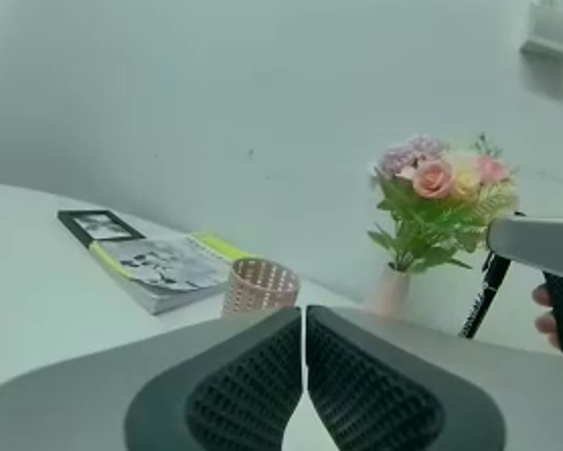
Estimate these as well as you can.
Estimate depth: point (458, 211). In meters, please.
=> 0.303 m
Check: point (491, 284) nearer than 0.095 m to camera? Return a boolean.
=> False
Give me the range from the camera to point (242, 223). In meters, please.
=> 0.669 m
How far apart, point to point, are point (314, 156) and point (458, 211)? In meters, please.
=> 0.339 m
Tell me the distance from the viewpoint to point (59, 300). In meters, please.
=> 0.362 m
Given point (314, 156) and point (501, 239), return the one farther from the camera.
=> Point (314, 156)
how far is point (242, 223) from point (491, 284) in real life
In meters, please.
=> 0.542 m
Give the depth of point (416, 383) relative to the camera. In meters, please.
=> 0.067 m
